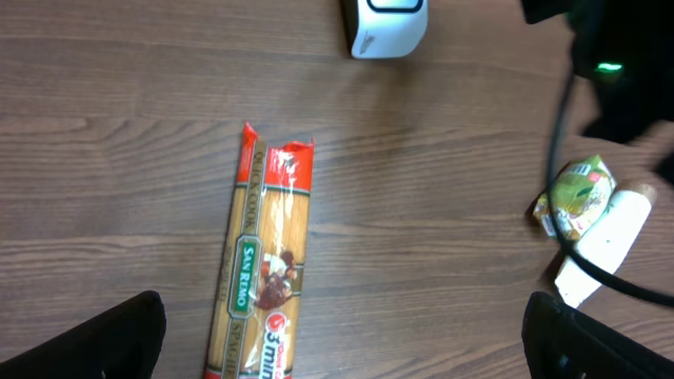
point (390, 210) observed depth (mm) ... 423
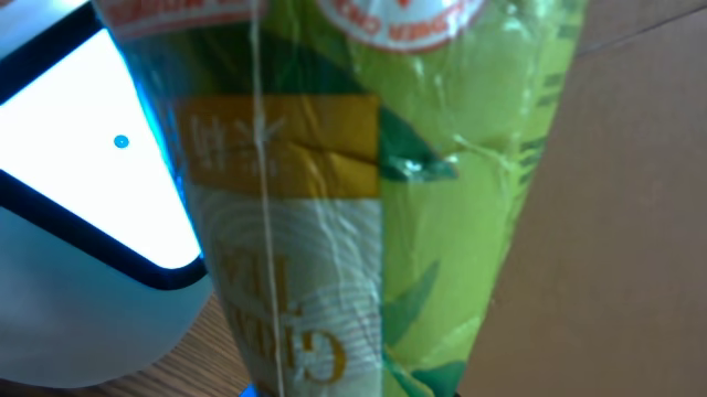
point (191, 253) observed depth (mm) ... 111
